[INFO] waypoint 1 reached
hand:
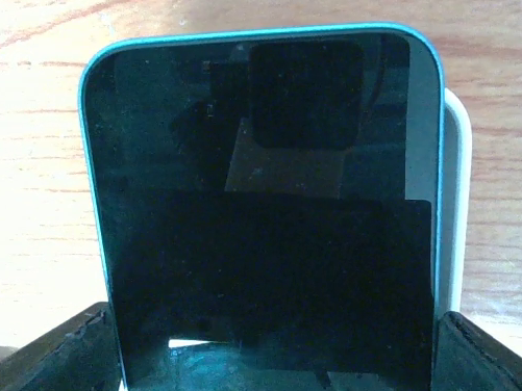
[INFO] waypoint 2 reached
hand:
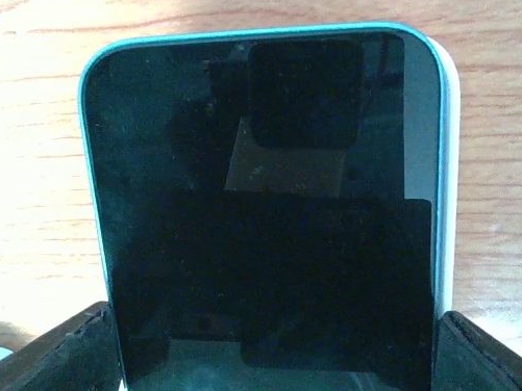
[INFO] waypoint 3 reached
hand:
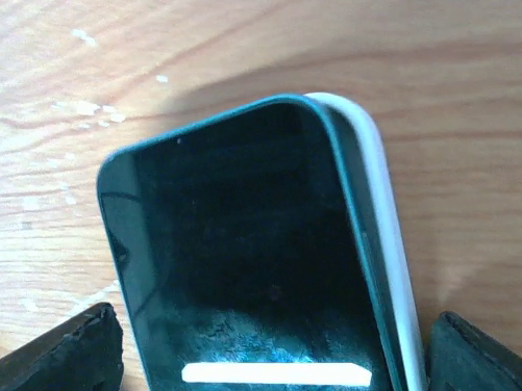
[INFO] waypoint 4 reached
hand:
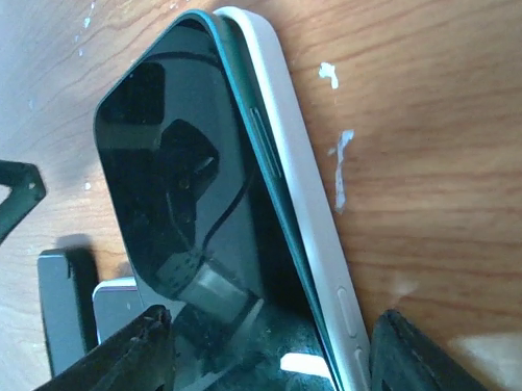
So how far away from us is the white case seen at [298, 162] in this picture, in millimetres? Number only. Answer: 97
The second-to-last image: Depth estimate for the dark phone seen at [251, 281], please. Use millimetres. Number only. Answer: 97
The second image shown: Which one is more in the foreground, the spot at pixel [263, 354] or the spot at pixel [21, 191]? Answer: spot at pixel [263, 354]
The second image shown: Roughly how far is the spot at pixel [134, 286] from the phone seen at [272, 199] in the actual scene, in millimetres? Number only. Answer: 36
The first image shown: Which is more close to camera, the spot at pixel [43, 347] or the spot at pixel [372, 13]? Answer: spot at pixel [43, 347]
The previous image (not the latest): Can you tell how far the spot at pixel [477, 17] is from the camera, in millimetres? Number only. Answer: 84
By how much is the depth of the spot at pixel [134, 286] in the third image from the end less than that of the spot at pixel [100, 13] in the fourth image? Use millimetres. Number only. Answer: 101
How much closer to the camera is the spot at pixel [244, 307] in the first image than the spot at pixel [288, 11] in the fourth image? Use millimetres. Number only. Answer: 21
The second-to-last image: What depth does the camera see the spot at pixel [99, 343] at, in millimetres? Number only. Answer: 86
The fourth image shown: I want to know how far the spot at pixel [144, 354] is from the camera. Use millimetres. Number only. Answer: 77
